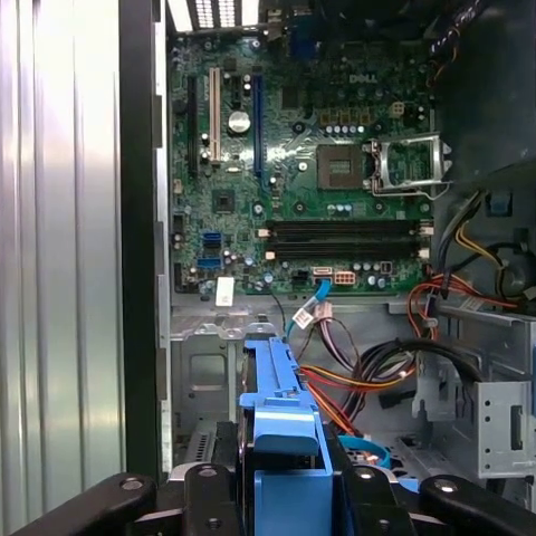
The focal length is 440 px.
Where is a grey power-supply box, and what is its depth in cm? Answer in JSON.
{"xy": [520, 92], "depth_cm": 29.0}
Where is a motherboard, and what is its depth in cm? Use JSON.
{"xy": [280, 123], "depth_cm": 41.2}
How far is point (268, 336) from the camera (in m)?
0.252
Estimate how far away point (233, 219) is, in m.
0.413
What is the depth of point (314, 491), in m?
0.115
